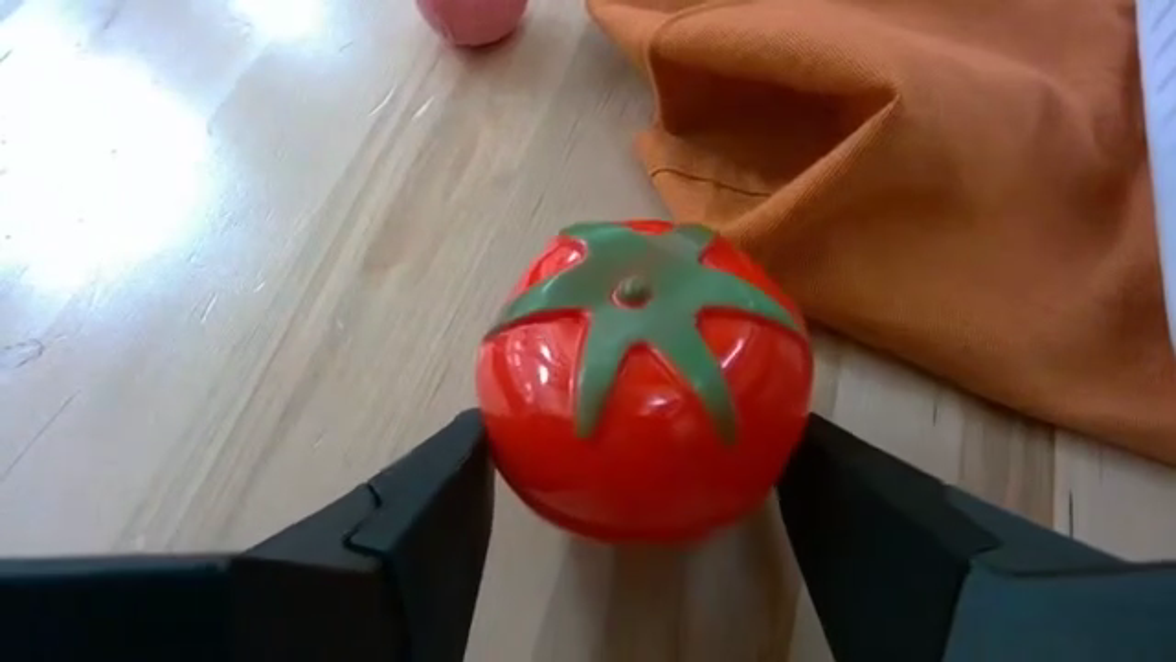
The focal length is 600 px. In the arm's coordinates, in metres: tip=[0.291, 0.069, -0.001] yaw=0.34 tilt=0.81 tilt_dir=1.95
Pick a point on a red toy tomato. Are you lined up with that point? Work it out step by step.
Red toy tomato: pixel (647, 357)
Going straight down, the gripper lands at: (646, 440)
Offset right in the image ~ -0.001 m
Offset up in the image ~ 0.000 m
Image right, in the arm's axes = (cos(yaw), sin(yaw)) = (cos(0.34), sin(0.34)) = (0.943, 0.333)
Image up, in the arm's axes = (-sin(yaw), cos(yaw)) = (-0.333, 0.943)
Move = offset right * image right + offset up * image up = -0.001 * (0.943, 0.333) + 0.000 * (-0.333, 0.943) = (-0.001, 0.000) m
Target = tip + move = (0.291, 0.069) + (-0.001, 0.000) = (0.290, 0.069) m
Length of the move = sqrt((-0.001)**2 + 0.000**2) = 0.001 m
Lined up (within 0.02 m)? 0.001 < 0.02, so yes
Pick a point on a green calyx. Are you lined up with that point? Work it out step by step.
Green calyx: pixel (644, 285)
Going straight down, the gripper lands at: (646, 440)
Offset right in the image ~ -0.001 m
Offset up in the image ~ 0.012 m
Image right, in the arm's axes = (cos(yaw), sin(yaw)) = (cos(0.34), sin(0.34)) = (0.943, 0.333)
Image up, in the arm's axes = (-sin(yaw), cos(yaw)) = (-0.333, 0.943)
Move = offset right * image right + offset up * image up = -0.001 * (0.943, 0.333) + 0.012 * (-0.333, 0.943) = (-0.005, 0.011) m
Target = tip + move = (0.291, 0.069) + (-0.005, 0.011) = (0.286, 0.080) m
Length of the move = sqrt((-0.005)**2 + 0.011**2) = 0.012 m
Lined up (within 0.02 m)? 0.012 < 0.02, so yes
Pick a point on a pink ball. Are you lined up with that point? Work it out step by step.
Pink ball: pixel (480, 30)
Going straight down, the gripper lands at: (646, 440)
Offset right in the image ~ -0.041 m
Offset up in the image ~ 0.116 m
Image right, in the arm's axes = (cos(yaw), sin(yaw)) = (cos(0.34), sin(0.34)) = (0.943, 0.333)
Image up, in the arm's axes = (-sin(yaw), cos(yaw)) = (-0.333, 0.943)
Move = offset right * image right + offset up * image up = -0.041 * (0.943, 0.333) + 0.116 * (-0.333, 0.943) = (-0.077, 0.096) m
Target = tip + move = (0.291, 0.069) + (-0.077, 0.096) = (0.214, 0.165) m
Length of the move = sqrt((-0.077)**2 + 0.096**2) = 0.123 m
Lined up (within 0.02 m)? 0.123 >= 0.02, so no
